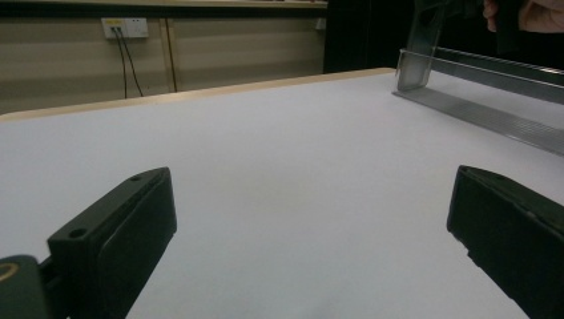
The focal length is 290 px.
How far would I have to move to get from the spot at pixel 281,162 to the spot at pixel 390,197 in a straight line? I need it in millimeters.
=> About 108 millimetres.
Which has the larger depth value, the spot at pixel 390,197 or the spot at pixel 188,289?
=> The spot at pixel 390,197 is more distant.
Tell me the distance between the camera and the spot at pixel 428,109. I need it in millimeters.
=> Close to 443 millimetres.
How far into the scene is the spot at pixel 302,166, counting from the camera? I need it in millimeters.
=> Around 288 millimetres.
distance from camera to the spot at pixel 281,162? I need it in millimeters.
=> Roughly 293 millimetres from the viewpoint.
For this image, determine the depth of the spot at pixel 428,169. I need it in millimeters.
=> 295 millimetres, roughly.
